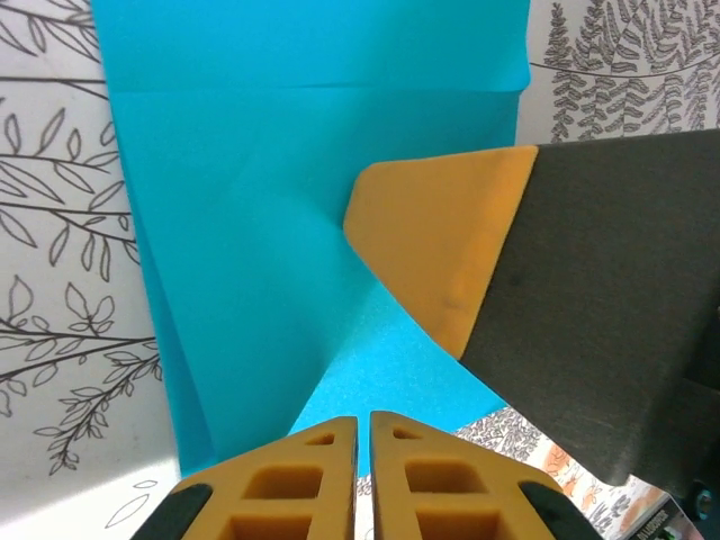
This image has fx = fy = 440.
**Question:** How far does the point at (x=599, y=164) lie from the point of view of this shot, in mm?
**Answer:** Looks like 62 millimetres.

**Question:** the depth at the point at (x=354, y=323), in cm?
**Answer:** 10.9 centimetres or so.

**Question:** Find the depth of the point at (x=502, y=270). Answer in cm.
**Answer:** It's 6.8 centimetres away.

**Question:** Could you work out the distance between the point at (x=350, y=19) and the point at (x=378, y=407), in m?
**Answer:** roughly 0.096 metres

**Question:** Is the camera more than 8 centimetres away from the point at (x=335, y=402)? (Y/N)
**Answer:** Y.

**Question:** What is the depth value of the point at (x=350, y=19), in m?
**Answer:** I'd estimate 0.085 metres.

